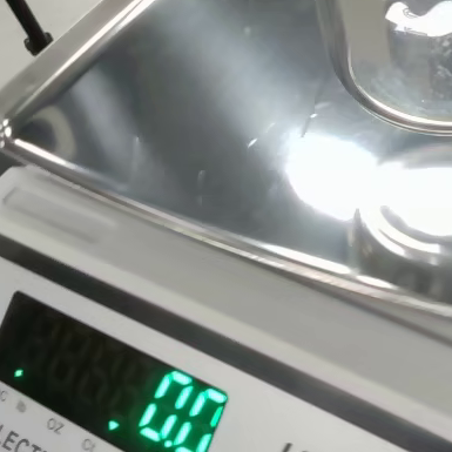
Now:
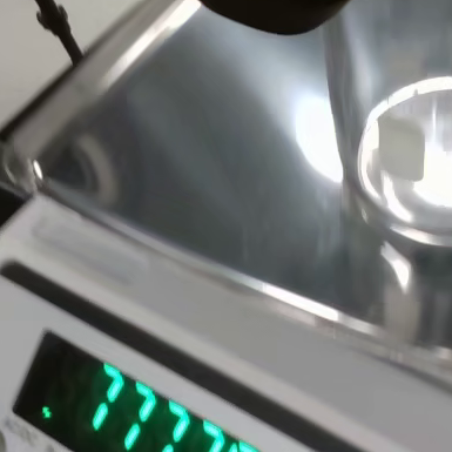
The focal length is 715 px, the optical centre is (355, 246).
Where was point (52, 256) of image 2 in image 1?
[21, 219]
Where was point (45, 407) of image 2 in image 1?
[16, 366]
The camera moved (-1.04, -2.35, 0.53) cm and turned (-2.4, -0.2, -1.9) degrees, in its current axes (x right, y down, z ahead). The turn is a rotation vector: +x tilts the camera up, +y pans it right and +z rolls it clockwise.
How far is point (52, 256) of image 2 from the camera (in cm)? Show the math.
Same point in image 1: (21, 219)
Lens distortion: small
Without the rotation = (21, 219) rotated by (2.4, 0.2, 1.9) degrees = (25, 178)
Disparity in y = 178 - 256 = -78 px
Pixels from centre = 178 - 246 = -68 px
Depth = (focal length · move down - pixels from centre · move ahead) / disparity = (715 · (-2.35) - (-68) · 0.53) / (-78) = (-1680.25 - (-36.04)) / (-78) = -1644.21 / (-78) = 21.1 cm
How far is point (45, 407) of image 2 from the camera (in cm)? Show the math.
Same point in image 1: (16, 366)
Lens distortion: too large to triangulate
Depth by eye ≈ 20.5 cm
